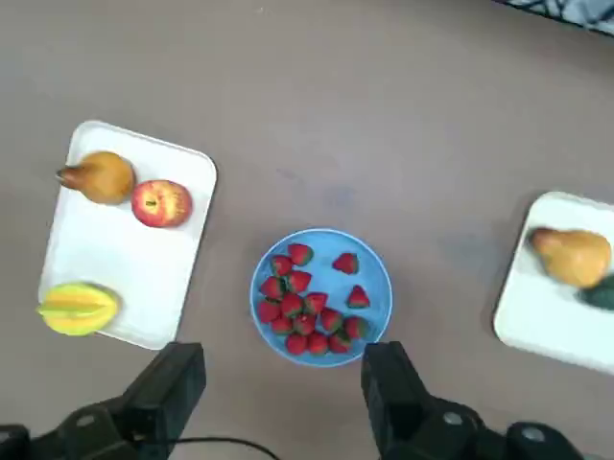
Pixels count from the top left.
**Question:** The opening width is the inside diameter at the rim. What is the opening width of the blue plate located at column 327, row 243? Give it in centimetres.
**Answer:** 18.9 centimetres

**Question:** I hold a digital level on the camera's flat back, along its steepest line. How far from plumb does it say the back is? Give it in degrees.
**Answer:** 83 degrees

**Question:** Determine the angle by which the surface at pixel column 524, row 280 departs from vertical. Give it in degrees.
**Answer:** 90 degrees

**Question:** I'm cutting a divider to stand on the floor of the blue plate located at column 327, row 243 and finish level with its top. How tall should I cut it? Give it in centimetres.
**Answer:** 2.1 centimetres

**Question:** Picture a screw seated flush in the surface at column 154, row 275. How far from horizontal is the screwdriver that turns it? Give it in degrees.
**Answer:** 90 degrees

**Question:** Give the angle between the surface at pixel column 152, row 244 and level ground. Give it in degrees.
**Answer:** 0 degrees

